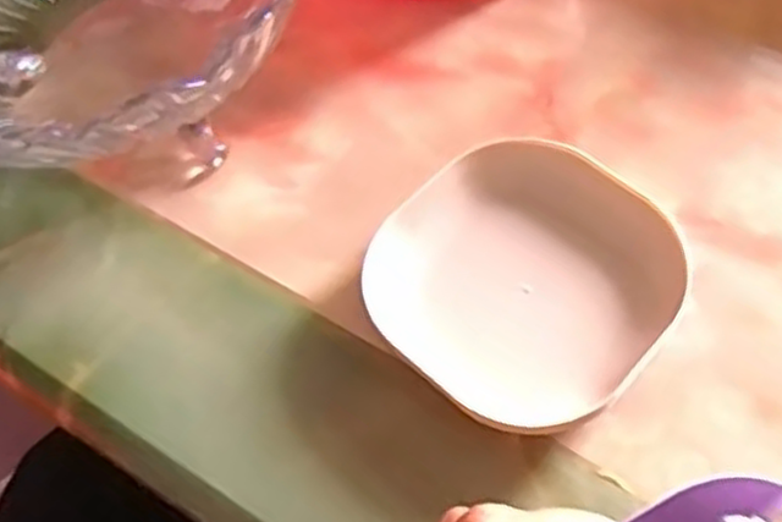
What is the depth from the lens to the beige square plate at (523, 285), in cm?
39.9
